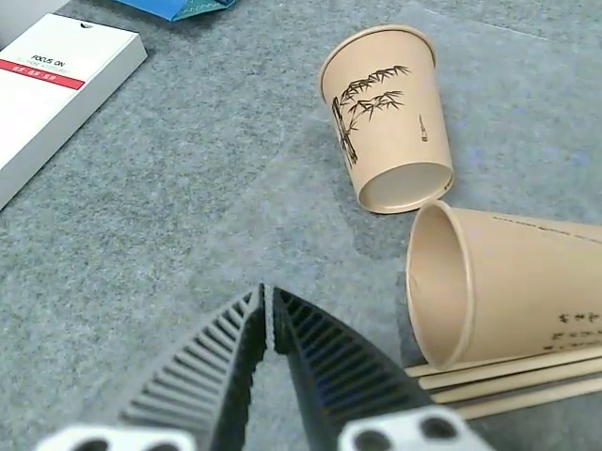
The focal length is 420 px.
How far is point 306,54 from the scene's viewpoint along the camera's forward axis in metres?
0.349

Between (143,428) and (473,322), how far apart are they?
0.122 m

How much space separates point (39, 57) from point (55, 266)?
0.605 ft

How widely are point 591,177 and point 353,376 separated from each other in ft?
0.815

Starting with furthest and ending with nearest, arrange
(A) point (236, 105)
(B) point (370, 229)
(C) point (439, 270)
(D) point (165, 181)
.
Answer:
(A) point (236, 105) > (D) point (165, 181) > (B) point (370, 229) > (C) point (439, 270)

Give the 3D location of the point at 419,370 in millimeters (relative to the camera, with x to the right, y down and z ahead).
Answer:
(58, 69, 204)

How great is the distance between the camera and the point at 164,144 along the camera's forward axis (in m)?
0.303

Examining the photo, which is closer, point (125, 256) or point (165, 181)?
point (125, 256)

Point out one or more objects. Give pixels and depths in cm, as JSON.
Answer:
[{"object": "white box", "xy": [56, 84], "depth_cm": 31.5}]

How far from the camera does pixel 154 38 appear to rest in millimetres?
376

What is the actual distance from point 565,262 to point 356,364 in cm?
11.8

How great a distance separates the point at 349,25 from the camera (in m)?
0.367

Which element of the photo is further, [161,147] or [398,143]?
[161,147]

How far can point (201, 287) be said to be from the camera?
0.239 m

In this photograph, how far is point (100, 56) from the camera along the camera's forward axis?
0.330 m

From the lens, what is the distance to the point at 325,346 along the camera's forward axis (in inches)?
3.99

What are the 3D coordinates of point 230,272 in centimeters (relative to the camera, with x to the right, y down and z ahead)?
(-3.9, 2.6, 24.3)

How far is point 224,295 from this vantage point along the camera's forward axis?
0.236 meters
